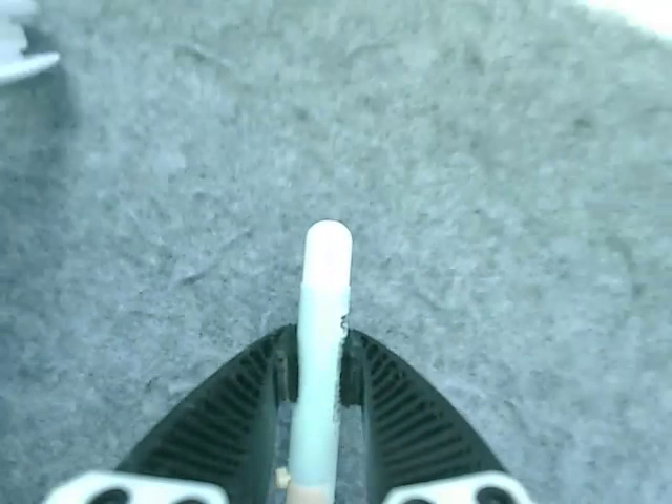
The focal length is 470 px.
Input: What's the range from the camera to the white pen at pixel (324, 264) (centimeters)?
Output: Roughly 12.3 cm.
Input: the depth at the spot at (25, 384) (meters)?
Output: Its depth is about 0.161 m.
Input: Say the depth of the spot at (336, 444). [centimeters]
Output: 12.8 cm from the camera.
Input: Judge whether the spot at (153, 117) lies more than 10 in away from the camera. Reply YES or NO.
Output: NO
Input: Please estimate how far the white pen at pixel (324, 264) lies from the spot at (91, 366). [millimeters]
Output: That's roughly 94 mm.
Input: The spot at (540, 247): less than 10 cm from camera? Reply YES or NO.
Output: NO
